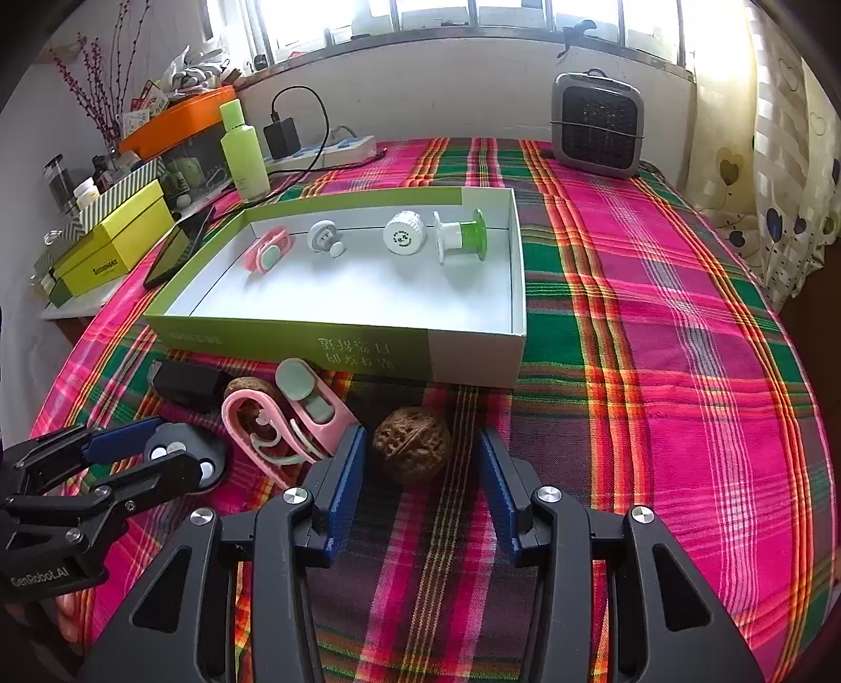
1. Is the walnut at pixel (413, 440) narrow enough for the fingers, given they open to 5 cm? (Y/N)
Y
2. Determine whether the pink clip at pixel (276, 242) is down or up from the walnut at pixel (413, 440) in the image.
up
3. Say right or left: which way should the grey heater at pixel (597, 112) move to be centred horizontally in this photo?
left
